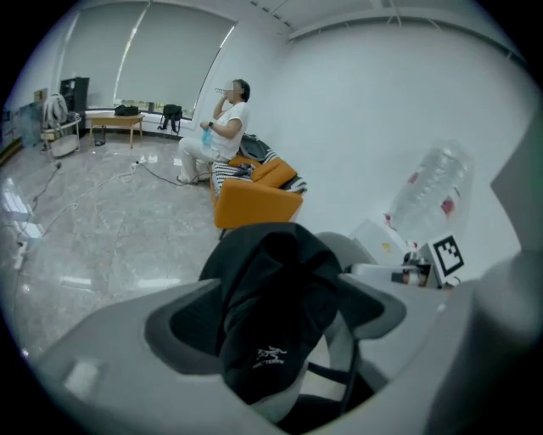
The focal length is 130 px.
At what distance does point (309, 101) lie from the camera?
1.065 metres

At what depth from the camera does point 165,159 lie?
4.499 ft

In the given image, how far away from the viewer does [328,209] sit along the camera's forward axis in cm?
92.3

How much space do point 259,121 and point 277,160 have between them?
1222 mm

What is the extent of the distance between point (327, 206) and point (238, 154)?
1.082 metres

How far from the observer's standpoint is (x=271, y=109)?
1.575 m

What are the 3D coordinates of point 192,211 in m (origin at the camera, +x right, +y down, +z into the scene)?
(-0.762, -0.049, 1.049)

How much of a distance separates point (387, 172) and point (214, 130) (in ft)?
4.448

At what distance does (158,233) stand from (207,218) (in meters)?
0.425

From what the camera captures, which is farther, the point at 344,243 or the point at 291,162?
the point at 291,162

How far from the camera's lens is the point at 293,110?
1.236 metres

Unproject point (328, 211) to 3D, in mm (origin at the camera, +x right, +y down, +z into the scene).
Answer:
(399, -34, 922)

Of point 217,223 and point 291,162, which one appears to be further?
point 291,162

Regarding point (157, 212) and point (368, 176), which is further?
point (157, 212)

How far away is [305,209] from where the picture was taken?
1095 millimetres

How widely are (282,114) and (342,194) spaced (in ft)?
4.357

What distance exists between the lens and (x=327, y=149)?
933 mm

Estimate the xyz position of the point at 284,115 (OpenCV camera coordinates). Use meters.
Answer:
(0.112, -1.256, 1.357)

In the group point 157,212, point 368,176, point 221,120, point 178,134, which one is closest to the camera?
point 368,176

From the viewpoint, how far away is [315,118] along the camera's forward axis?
1024 millimetres

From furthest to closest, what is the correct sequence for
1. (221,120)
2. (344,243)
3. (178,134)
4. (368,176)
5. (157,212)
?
1. (178,134)
2. (221,120)
3. (157,212)
4. (368,176)
5. (344,243)

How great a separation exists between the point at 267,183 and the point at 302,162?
0.393 meters

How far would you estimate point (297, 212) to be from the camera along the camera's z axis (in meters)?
1.148
